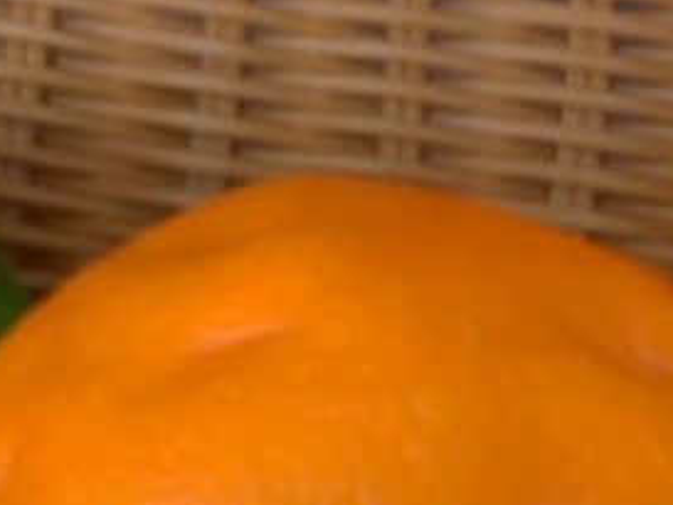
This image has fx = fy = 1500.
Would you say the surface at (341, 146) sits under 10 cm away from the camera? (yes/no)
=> no
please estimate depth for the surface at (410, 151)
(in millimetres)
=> I'd say 206 mm.
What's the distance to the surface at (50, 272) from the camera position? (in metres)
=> Roughly 0.21 m from the viewpoint.
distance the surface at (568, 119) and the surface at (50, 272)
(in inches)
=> It's about 3 in.
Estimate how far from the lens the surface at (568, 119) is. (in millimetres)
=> Around 207 mm.
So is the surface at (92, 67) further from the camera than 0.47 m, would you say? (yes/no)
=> no
